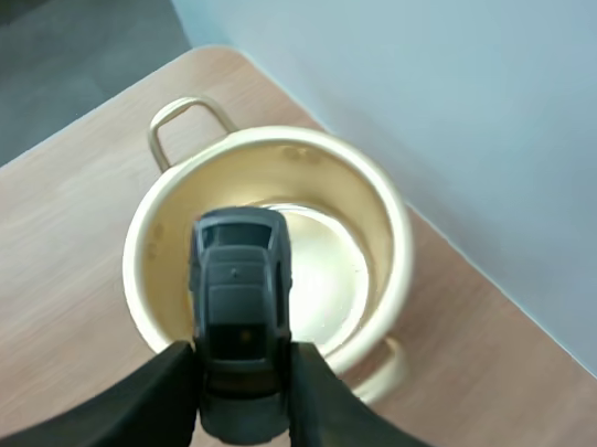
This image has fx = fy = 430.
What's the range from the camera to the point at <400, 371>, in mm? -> 263 millimetres
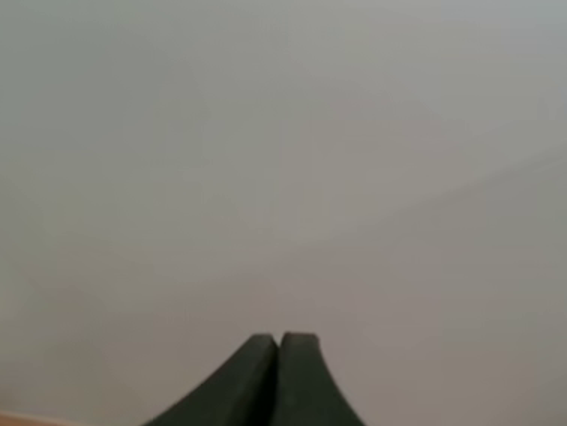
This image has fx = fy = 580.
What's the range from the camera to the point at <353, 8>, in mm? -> 366 millimetres
